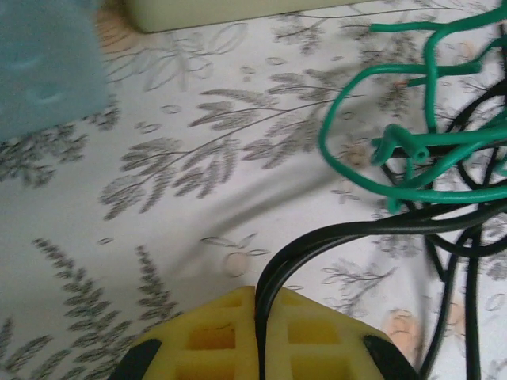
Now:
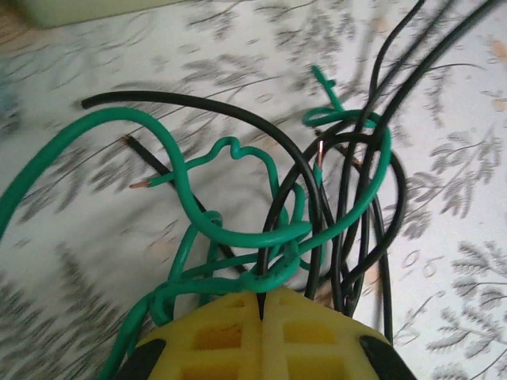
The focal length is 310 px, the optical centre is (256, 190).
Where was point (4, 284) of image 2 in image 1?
[83, 282]
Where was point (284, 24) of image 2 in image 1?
[369, 43]
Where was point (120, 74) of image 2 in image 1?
[209, 81]
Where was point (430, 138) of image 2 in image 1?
out of view
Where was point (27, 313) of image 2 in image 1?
[103, 314]
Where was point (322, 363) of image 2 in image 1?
on the gripper
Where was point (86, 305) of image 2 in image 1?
[160, 314]
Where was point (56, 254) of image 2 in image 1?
[136, 256]
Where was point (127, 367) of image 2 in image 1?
on the gripper
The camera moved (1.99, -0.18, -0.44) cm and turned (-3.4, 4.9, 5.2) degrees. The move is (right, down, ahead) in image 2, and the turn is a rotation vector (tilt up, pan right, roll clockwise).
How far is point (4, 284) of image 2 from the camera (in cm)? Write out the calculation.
Same point in image 1: (83, 282)
Lens distortion: small
Corrected for the turn = (83, 282) rotated by (3.4, -4.9, -5.2) degrees = (59, 283)
Disparity in x = 59 − 4 = 55 px
Pixels from centre = 59 − 256 = -197 px
Depth = (focal length × move right − pixels from centre × move ahead) / disparity = (310 × 1.99 − (-197) × (-0.44)) / 55 = (616.9 − 86.68) / 55 = 530.22 / 55 = 9.6 cm
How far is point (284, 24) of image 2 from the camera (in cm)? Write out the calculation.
Same point in image 1: (369, 43)
Lens distortion: small
Corrected for the turn = (369, 43) rotated by (3.4, -4.9, -5.2) degrees = (328, 15)
Disparity in x = 328 − 284 = 44 px
Pixels from centre = 328 − 256 = 72 px
Depth = (focal length × move right − pixels from centre × move ahead) / disparity = (310 × 1.99 − 72 × (-0.44)) / 44 = (616.9 − (-31.68)) / 44 = 648.58 / 44 = 14.7 cm
